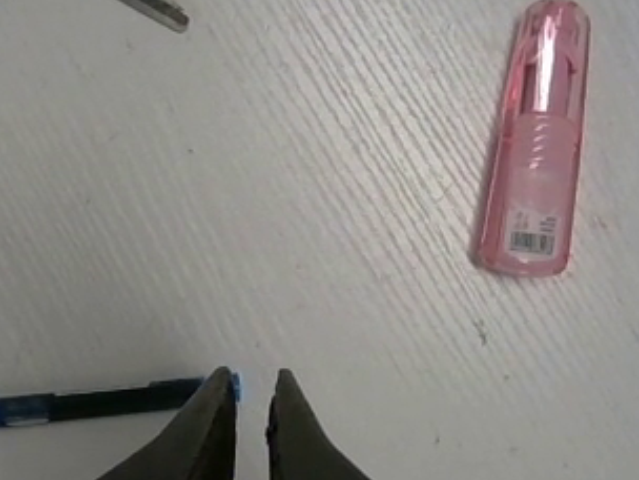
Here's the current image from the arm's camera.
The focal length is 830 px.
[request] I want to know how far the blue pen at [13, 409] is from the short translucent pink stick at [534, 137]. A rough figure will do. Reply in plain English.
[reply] My estimate is 18 cm.
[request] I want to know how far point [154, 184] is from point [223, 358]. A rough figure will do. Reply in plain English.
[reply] My estimate is 6 cm.
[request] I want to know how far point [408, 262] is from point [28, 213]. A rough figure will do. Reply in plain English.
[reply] My estimate is 12 cm.
